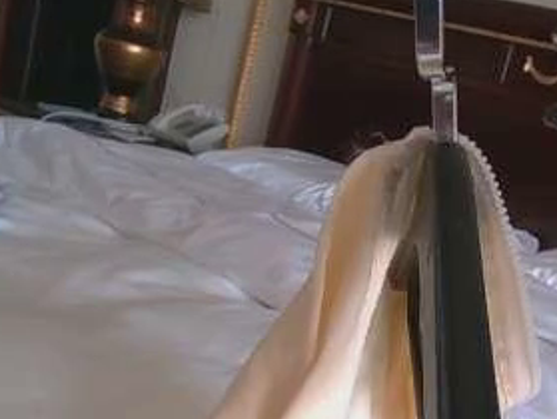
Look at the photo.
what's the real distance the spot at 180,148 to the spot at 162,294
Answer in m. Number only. 1.449
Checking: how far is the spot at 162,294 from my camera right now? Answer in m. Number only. 0.938
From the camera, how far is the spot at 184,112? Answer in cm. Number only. 248.0
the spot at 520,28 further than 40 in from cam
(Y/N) Y
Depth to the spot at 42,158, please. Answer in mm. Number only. 1526
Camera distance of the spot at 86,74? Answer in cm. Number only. 368.6
